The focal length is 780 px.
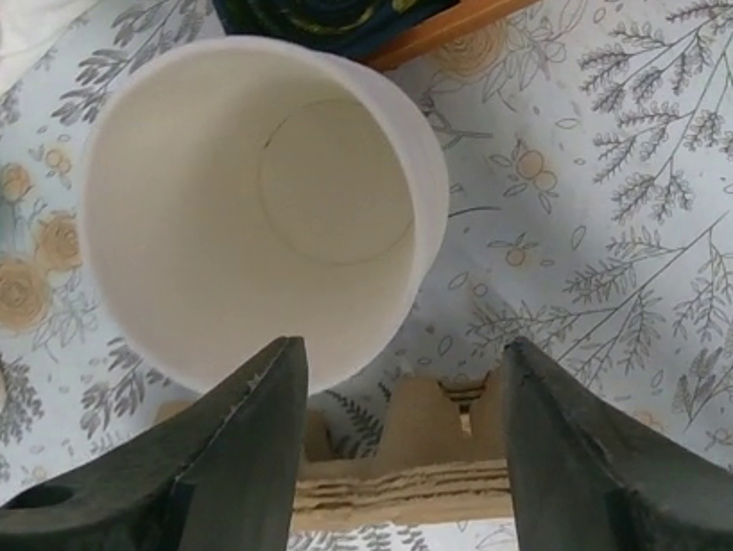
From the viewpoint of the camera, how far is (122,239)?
0.663 feet

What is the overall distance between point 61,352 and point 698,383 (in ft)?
1.040

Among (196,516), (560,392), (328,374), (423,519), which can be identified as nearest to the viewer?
(196,516)

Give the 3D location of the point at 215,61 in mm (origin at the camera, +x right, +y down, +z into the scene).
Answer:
(-36, -51, 188)

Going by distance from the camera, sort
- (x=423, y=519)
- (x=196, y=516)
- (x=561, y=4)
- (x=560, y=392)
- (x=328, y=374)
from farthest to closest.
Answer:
(x=561, y=4)
(x=423, y=519)
(x=328, y=374)
(x=560, y=392)
(x=196, y=516)

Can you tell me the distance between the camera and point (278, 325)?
0.214 metres

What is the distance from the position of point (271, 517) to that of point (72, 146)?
0.317m

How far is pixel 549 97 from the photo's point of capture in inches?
13.24

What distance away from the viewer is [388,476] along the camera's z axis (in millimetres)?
291

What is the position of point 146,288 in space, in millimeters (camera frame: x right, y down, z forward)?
(-57, 3, 204)

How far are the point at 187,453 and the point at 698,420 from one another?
1.042 feet

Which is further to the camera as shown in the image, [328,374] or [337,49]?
[337,49]

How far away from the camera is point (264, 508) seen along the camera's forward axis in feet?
0.354

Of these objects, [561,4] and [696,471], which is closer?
[696,471]

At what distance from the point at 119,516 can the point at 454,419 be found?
0.827ft

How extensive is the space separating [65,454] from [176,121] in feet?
0.925

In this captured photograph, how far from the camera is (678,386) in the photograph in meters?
0.352

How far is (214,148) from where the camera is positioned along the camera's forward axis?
0.220 m

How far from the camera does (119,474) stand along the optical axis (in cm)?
8.7

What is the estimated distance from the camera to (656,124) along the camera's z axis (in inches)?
12.97

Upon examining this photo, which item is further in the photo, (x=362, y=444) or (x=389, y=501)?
(x=362, y=444)

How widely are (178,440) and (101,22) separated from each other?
0.323m

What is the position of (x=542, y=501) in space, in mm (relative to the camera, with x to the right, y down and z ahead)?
(24, 30, 103)
